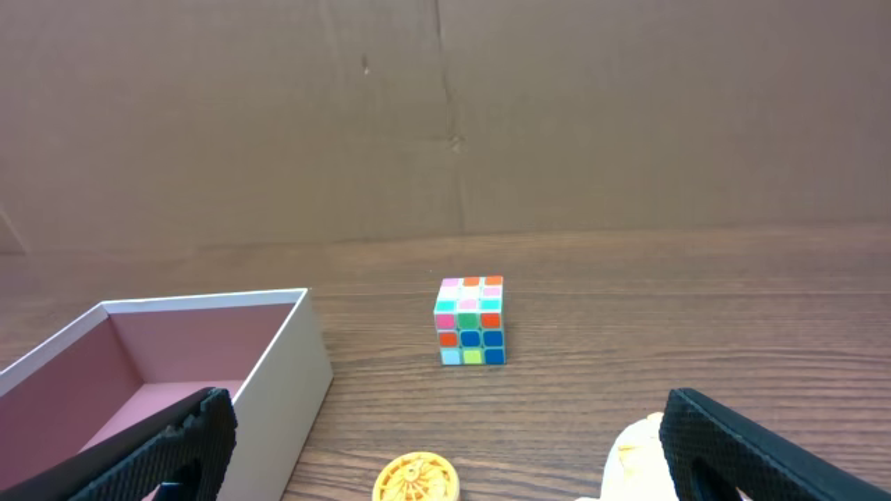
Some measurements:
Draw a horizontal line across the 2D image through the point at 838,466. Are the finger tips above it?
Yes.
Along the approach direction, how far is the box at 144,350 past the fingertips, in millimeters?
Roughly 252 millimeters.
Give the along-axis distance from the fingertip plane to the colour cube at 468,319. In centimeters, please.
That'd be 24.0 centimeters.
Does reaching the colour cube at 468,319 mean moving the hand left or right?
From what I can see, right.
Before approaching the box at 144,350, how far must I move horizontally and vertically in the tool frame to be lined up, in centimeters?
To center the box at 144,350 on the tool axis, the gripper moves 26.7 centimeters to the left and 17.7 centimeters down.
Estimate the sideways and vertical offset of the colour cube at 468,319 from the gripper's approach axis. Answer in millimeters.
The gripper should go 20 millimeters to the right and 134 millimeters down.
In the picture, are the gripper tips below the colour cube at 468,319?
Yes.
